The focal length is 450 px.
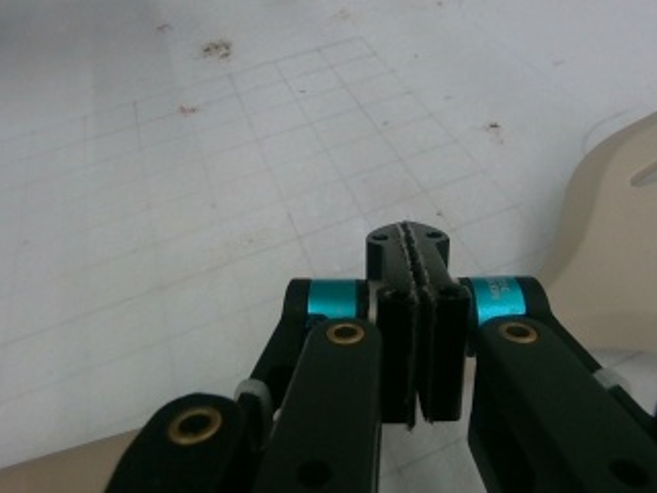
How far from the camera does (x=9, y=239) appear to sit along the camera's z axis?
0.174 m

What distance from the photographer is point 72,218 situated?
6.95 inches

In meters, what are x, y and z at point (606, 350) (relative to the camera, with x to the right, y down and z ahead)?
(0.070, 0.026, 0.107)

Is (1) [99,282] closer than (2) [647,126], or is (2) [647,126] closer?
(2) [647,126]

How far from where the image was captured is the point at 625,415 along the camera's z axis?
4.8 centimetres

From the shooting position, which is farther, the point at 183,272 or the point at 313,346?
the point at 183,272

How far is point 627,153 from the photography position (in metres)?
0.120

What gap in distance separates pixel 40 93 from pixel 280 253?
0.186m

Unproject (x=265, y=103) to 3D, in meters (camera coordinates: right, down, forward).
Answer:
(-0.029, -0.066, 0.208)

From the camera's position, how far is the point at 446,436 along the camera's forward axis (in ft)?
0.342

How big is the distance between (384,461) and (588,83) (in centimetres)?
17.5

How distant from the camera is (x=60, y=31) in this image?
29.2 centimetres

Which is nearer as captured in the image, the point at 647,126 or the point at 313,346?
the point at 313,346

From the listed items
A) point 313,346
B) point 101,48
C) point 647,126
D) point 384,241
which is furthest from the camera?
point 101,48

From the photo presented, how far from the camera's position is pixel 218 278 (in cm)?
14.6

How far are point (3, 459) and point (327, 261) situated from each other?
10.1 cm

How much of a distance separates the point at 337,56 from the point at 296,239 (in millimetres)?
120

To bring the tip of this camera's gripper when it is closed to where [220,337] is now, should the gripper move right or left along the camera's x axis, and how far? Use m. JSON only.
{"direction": "left", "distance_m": 0.047}

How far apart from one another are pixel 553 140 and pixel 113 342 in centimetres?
16.7

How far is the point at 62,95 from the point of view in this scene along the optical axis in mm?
239

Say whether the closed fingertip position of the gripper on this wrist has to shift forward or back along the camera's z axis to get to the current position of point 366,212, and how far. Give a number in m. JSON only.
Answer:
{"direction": "forward", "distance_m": 0.043}

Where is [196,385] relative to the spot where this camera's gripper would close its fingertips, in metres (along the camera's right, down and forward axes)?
(-0.052, 0.030, 0.013)

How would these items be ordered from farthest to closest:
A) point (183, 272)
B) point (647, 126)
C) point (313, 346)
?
point (183, 272), point (647, 126), point (313, 346)

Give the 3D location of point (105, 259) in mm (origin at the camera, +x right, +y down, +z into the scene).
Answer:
(-77, 5, 160)

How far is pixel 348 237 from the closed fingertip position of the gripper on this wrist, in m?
0.041

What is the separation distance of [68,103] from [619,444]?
0.872 ft

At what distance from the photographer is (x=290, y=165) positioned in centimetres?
17.7
